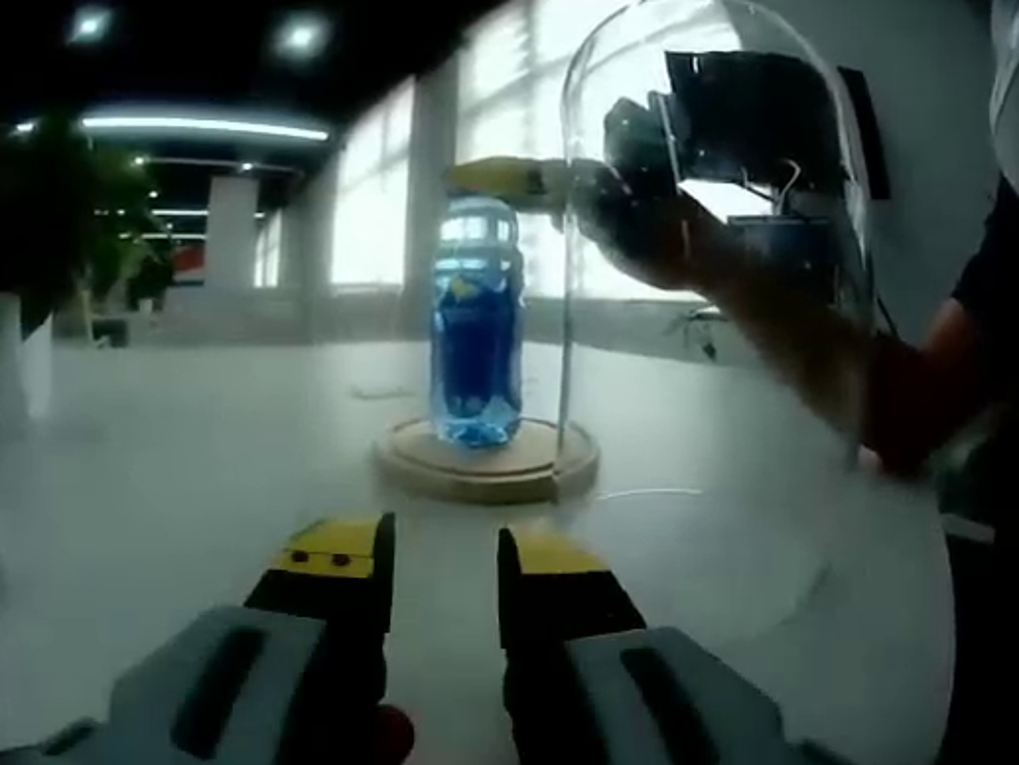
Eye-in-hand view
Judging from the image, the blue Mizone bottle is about 18 centimeters long.
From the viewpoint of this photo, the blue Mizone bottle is 29 centimeters away.
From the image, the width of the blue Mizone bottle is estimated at 6 centimeters.
